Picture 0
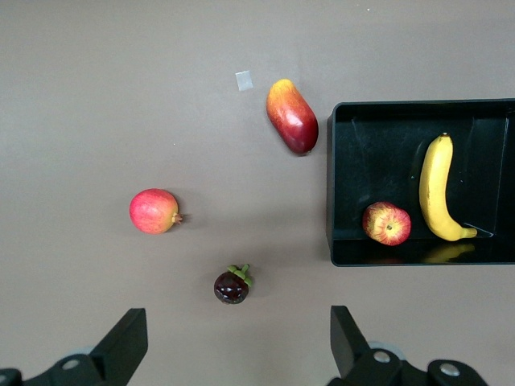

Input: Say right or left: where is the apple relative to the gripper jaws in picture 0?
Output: right
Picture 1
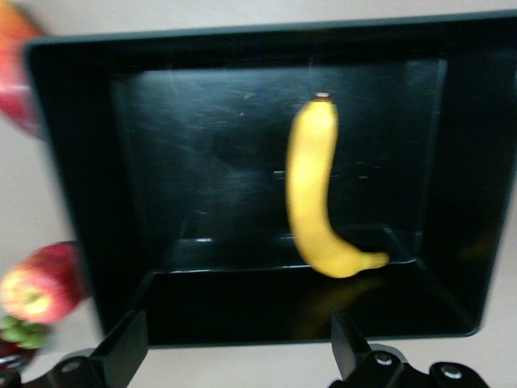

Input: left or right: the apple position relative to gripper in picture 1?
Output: left
